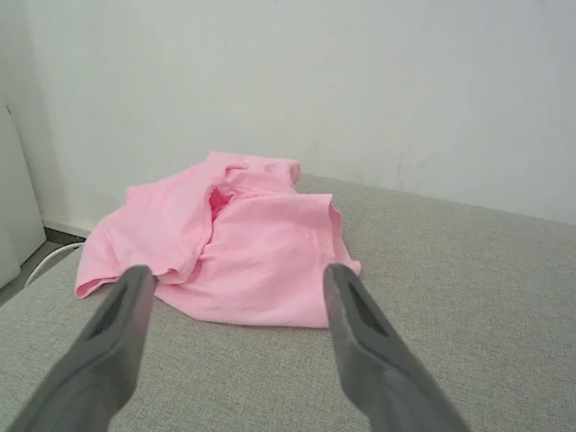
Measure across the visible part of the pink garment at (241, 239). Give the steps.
Real size: about 23.0 cm
Edge pixels: (97, 225), (346, 250)
Size in the image = sqrt((346 - 97)^2 + (250 - 225)^2) = 250 px
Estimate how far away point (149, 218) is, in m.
0.401
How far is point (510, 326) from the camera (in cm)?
30.8
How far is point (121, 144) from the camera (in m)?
0.887
